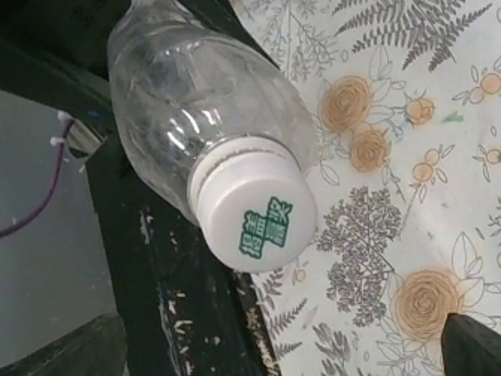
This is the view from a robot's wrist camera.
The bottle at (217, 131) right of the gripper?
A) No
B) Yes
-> A)
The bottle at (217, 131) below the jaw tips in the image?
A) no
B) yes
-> A)
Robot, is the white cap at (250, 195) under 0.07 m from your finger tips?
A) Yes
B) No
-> A)
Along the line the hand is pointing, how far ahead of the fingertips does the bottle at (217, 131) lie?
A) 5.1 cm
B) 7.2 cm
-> A)
